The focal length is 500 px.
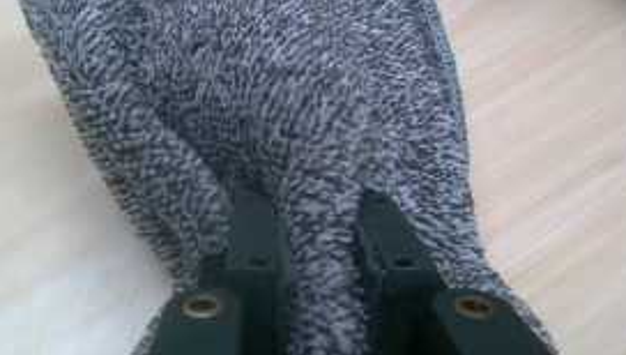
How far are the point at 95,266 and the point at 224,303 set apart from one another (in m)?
0.078

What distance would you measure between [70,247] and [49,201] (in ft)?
0.052

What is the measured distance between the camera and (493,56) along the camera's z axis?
0.615 ft

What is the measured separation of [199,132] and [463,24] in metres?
0.129

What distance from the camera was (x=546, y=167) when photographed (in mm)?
169

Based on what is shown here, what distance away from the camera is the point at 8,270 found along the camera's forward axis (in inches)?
4.94

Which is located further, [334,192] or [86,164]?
[86,164]

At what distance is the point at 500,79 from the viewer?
0.600ft

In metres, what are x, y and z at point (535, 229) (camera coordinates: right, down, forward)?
(0.067, 0.016, 0.158)

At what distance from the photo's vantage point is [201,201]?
93mm

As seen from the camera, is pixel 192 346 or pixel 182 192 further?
pixel 182 192

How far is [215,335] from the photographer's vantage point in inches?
2.46

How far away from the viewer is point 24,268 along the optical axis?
12.7 cm

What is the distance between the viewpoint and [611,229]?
0.533 ft

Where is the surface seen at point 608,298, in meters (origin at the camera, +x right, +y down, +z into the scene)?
(0.085, 0.035, 0.152)

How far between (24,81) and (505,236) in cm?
15.7

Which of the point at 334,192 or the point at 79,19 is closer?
the point at 334,192

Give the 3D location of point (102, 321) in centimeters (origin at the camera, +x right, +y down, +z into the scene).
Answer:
(-5.5, 3.8, 12.4)

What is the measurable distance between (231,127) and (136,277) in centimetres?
5.8

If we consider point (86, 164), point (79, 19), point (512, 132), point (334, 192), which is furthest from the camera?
point (512, 132)

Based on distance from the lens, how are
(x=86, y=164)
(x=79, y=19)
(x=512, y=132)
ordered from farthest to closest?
(x=512, y=132) > (x=86, y=164) > (x=79, y=19)

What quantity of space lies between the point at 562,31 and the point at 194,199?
0.549 feet

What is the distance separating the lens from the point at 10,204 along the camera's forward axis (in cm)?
13.3
